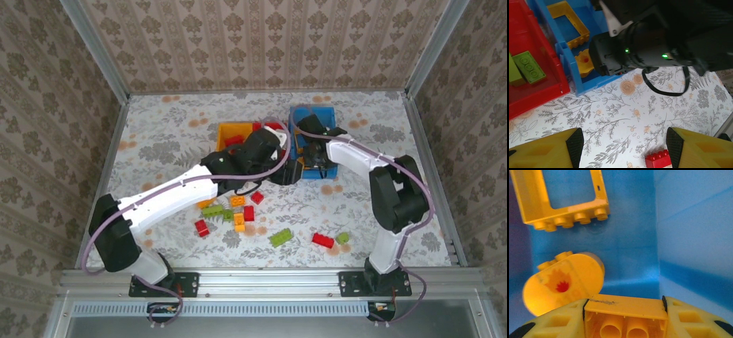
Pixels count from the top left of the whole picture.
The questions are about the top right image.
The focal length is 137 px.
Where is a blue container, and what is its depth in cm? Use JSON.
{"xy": [561, 45], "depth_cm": 20.4}
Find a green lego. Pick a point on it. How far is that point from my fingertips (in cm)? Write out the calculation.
Where the fingertips would meet: pixel (624, 134), depth: about 9.4 cm
Green lego: pixel (529, 66), depth: about 26.7 cm
Ahead = object depth - fingertip depth = 26.7 - 9.4 = 17.3 cm
Right of the fingertips: about -18.6 cm
Down from the fingertips: about -6.9 cm
Total distance = sqrt(ahead^2 + right^2 + down^2) = sqrt(17.3^2 + (-18.6)^2 + (-6.9)^2) = 26.3 cm
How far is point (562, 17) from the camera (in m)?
0.335
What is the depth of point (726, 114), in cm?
45.1
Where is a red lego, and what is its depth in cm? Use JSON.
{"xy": [659, 159], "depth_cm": 28.9}
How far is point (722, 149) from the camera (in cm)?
6.2
